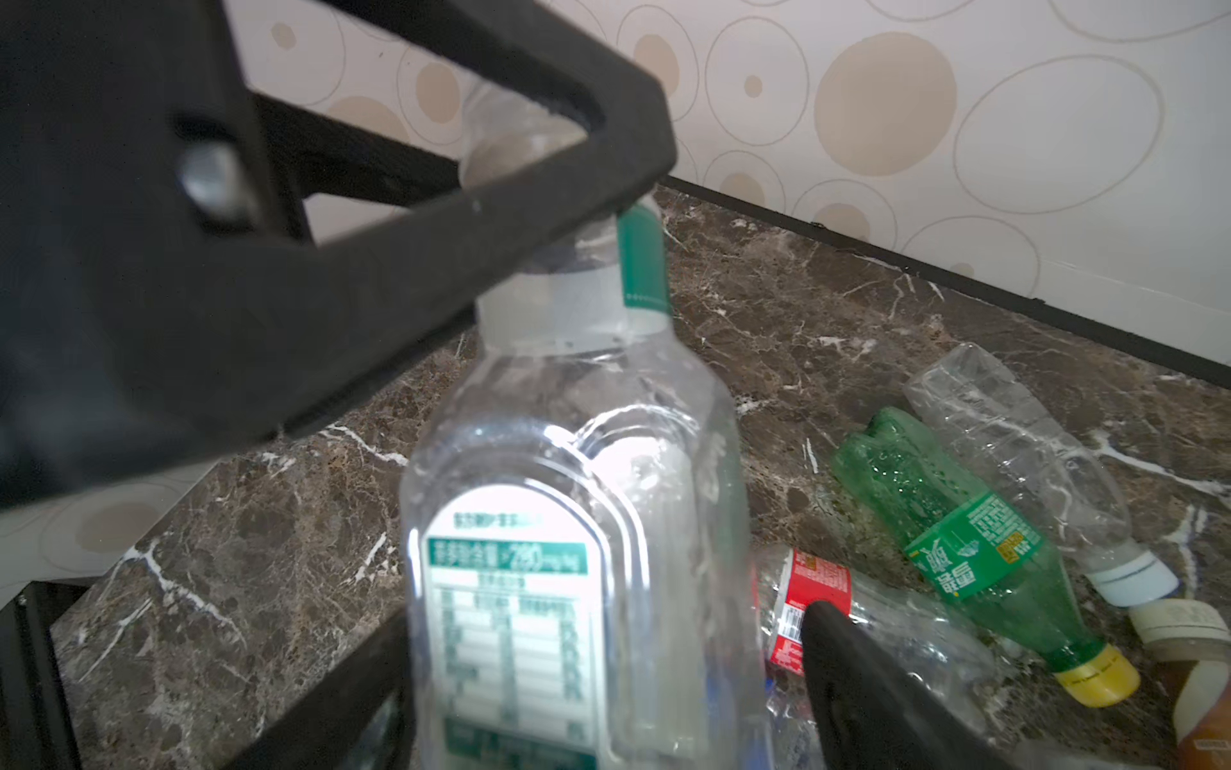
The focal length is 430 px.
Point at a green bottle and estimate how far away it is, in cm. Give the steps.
Position in the image: (985, 557)
Opposite edges: (953, 605), (1028, 524)
Apparent size = sqrt((1028 - 953)**2 + (605 - 524)**2) = 110 px
Actual size ~ 5.7 cm
Depth = focal length * actual size / apparent size = 430 * 5.7 / 110 = 22.3 cm
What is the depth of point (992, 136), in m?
0.318
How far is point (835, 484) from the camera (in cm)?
31.4
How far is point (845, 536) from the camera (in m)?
0.298
